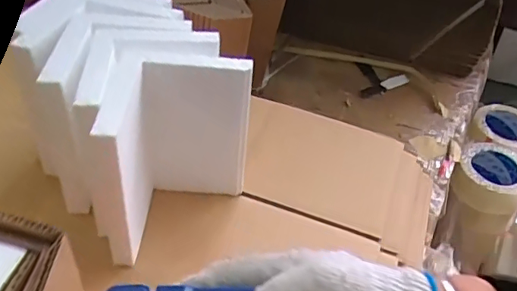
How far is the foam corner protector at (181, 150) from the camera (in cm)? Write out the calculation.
Opposite edges: (134, 54), (134, 264)
Actual size ~ 18.9 cm
Size in the image = 264 - 54 = 210 px
Focal length ~ 520 px
Depth = focal length * actual size / size in the image = 520 * 18.9 / 210 = 46.8 cm
